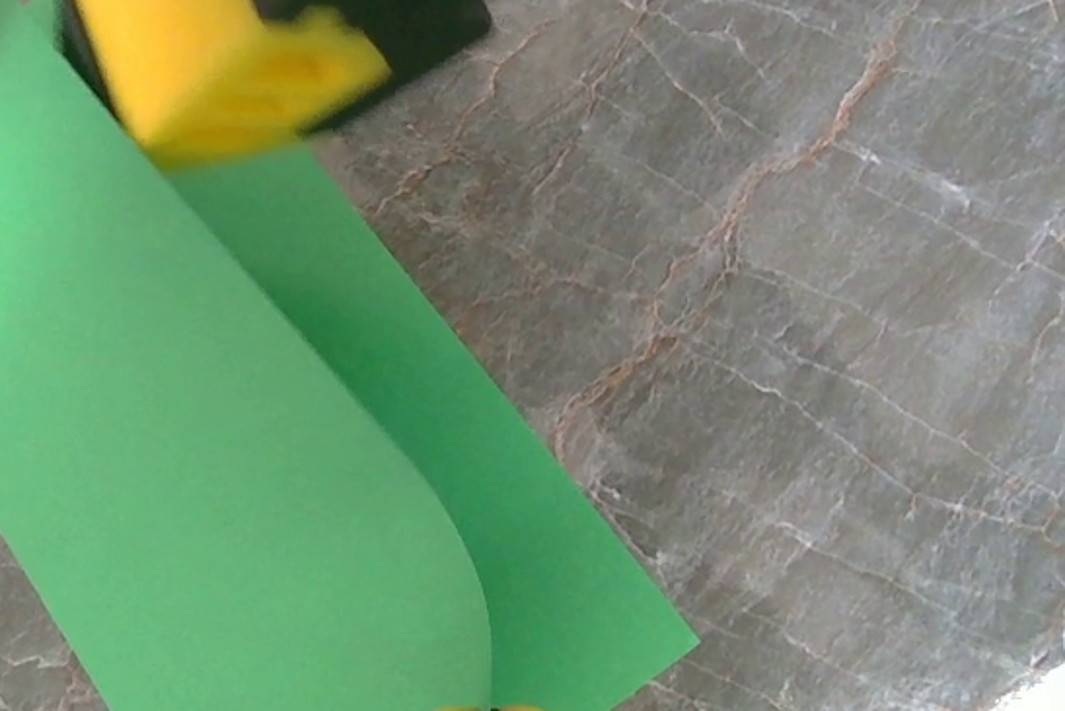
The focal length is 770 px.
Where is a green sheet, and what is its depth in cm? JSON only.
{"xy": [265, 523], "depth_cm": 14.2}
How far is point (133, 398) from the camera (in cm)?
14.9
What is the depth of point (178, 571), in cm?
14.4
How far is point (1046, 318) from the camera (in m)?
0.123
